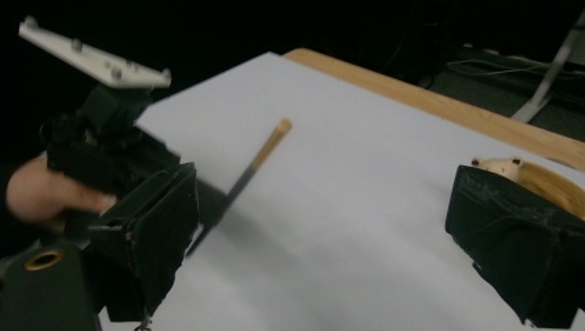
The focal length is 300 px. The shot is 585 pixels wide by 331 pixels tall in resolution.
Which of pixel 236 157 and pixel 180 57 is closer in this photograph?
pixel 236 157

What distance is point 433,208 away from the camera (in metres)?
0.33

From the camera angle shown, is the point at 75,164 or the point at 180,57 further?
the point at 180,57

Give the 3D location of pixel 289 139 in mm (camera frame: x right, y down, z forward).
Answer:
(-4, -37, 438)

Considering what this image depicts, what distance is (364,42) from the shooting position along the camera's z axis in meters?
1.54

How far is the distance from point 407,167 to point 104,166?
32.9 centimetres

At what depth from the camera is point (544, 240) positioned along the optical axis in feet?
0.20

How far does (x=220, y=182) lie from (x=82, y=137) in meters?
0.18

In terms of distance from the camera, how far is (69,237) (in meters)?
0.26

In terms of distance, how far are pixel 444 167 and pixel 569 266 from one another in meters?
0.35

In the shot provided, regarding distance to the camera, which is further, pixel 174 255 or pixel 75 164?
pixel 75 164

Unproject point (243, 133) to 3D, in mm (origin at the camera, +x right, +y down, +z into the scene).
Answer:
(-74, -49, 458)

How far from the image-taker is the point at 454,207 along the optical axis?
85mm

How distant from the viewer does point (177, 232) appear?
7.8cm

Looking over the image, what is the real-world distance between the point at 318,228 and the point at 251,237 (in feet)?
0.24

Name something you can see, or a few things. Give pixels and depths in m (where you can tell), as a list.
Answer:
- stick [255, 166]
- tan cup [538, 181]: 0.269 m

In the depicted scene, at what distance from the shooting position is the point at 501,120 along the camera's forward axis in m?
0.47

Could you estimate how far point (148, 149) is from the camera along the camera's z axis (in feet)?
0.82
